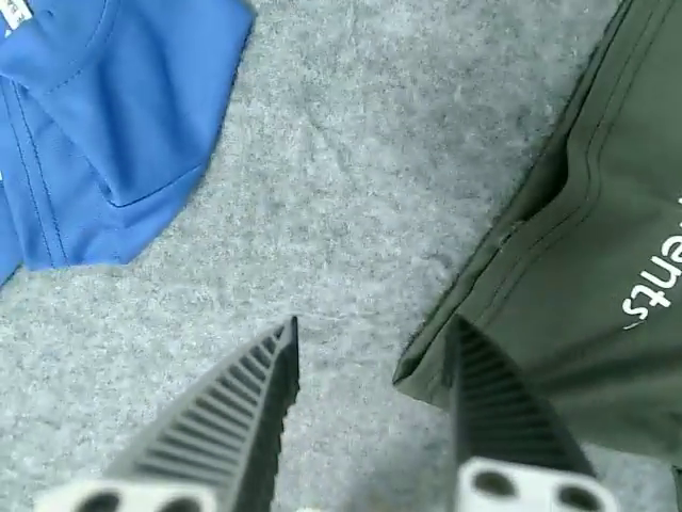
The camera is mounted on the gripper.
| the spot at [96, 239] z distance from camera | 20cm. |
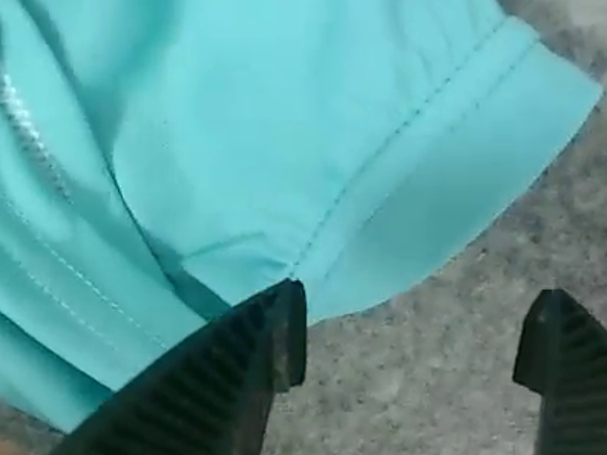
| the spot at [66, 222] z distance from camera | 18cm. |
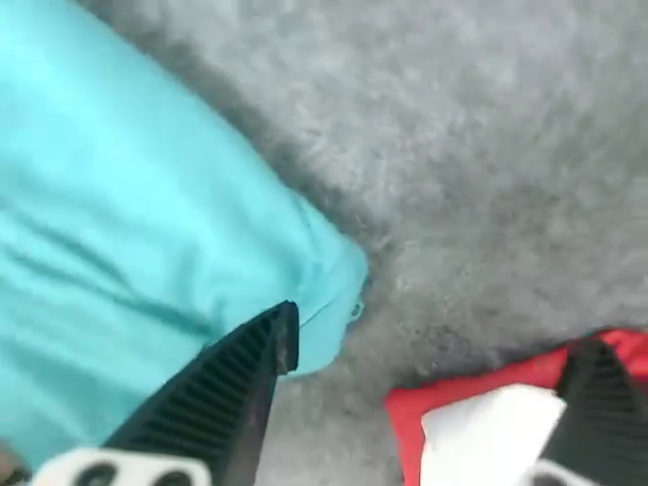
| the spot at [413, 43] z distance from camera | 15cm. |
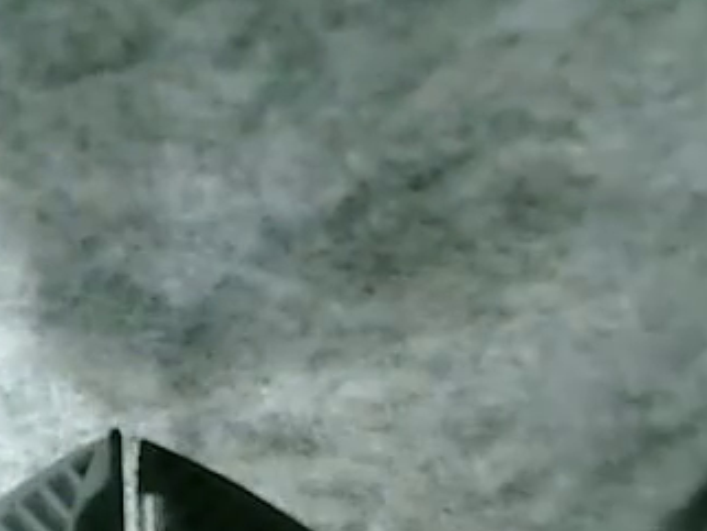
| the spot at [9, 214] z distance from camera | 10cm. |
